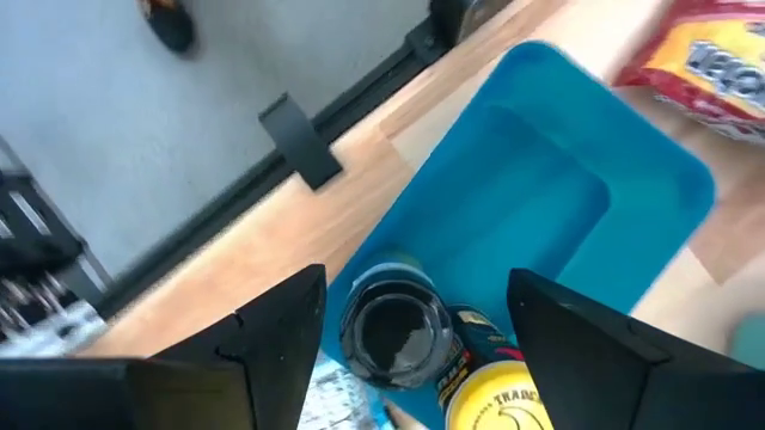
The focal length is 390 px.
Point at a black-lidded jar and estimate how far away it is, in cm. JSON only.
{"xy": [397, 333], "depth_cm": 14.9}
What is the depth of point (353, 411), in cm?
21.6
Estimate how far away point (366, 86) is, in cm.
25.1
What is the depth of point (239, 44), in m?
0.904
